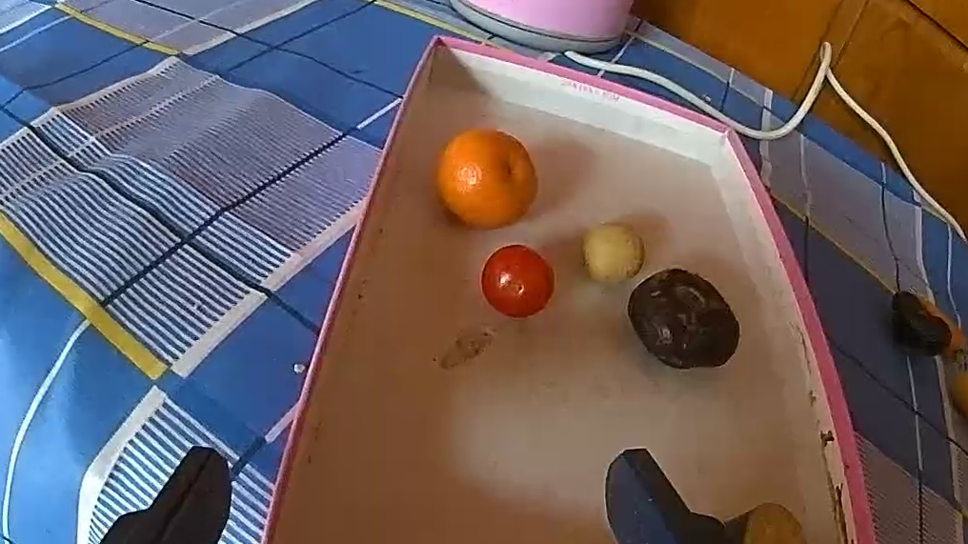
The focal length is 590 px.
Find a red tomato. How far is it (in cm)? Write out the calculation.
Pixel: (517, 281)
Endpoints: (490, 255), (543, 308)
Span in pixels = √((543 - 490)² + (308 - 255)²) = 75 px
Actual span ≈ 2.6 cm
Distance = focal length · actual span / span in pixels = 590 · 2.6 / 75 = 20.5 cm
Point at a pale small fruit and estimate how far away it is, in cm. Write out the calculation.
Pixel: (613, 252)
Endpoints: (613, 224), (613, 282)
Span in pixels = 282 - 224 = 58 px
Actual span ≈ 2.3 cm
Distance = focal length · actual span / span in pixels = 590 · 2.3 / 58 = 23.4 cm
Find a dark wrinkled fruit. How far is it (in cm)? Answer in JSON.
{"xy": [684, 317], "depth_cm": 19.8}
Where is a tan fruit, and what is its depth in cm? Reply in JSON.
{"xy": [776, 536], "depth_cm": 13.9}
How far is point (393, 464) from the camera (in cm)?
16.7
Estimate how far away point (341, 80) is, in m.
0.314
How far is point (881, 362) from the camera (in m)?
0.251
